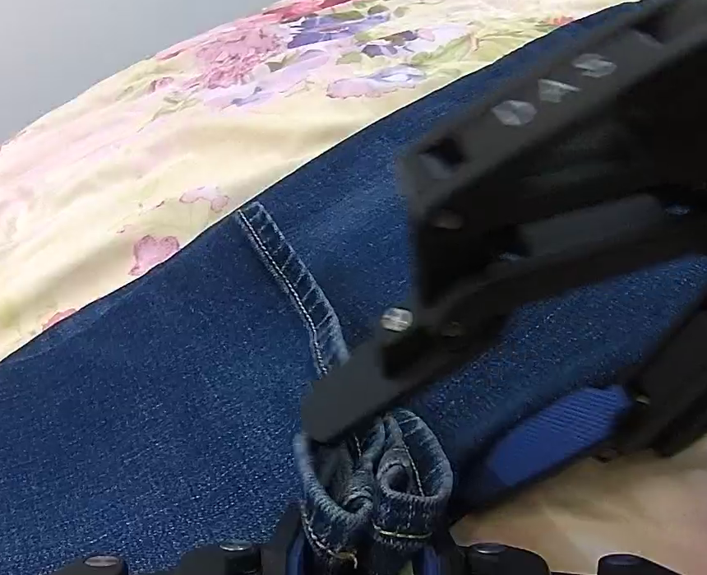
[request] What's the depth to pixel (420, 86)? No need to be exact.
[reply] about 41 cm
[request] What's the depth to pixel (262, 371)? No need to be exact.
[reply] about 22 cm
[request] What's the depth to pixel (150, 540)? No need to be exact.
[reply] about 18 cm
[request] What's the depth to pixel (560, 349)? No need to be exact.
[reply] about 19 cm
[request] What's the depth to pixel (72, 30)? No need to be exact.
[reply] about 154 cm
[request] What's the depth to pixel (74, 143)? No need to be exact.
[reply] about 56 cm
